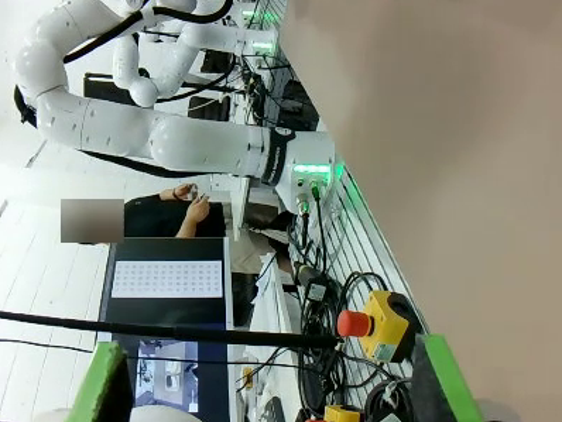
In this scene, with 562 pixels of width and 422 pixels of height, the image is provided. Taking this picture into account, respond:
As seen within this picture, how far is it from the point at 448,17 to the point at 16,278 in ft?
12.30

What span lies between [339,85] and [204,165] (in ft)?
1.50

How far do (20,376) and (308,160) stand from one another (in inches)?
104.78

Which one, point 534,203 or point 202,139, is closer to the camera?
point 534,203

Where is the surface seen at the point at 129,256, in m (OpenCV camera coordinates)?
(-0.455, 0.135, 1.485)

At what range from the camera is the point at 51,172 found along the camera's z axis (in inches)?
180.52

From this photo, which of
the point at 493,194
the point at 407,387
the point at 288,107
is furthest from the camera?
the point at 288,107

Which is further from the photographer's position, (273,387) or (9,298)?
(9,298)

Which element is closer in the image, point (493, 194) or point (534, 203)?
point (534, 203)

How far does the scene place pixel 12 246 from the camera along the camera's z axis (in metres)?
3.67

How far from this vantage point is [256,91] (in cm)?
239.6

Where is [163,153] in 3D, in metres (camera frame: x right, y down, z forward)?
(-0.240, -0.118, 1.017)

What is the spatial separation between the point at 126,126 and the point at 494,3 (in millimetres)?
832

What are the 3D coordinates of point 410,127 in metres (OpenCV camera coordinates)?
(0.120, -0.078, 0.462)

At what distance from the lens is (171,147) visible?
3.324 feet

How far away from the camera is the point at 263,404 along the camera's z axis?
1304 millimetres

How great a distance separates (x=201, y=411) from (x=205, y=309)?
0.32 metres

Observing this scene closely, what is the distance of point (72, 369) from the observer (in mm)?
2975

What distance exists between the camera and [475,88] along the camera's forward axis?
0.36 m

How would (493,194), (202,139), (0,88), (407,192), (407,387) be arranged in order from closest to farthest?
(493,194) < (407,192) < (407,387) < (202,139) < (0,88)

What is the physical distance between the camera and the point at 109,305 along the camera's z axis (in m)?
1.34

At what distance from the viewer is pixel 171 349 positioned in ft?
4.20

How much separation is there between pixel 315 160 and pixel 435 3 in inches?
26.22
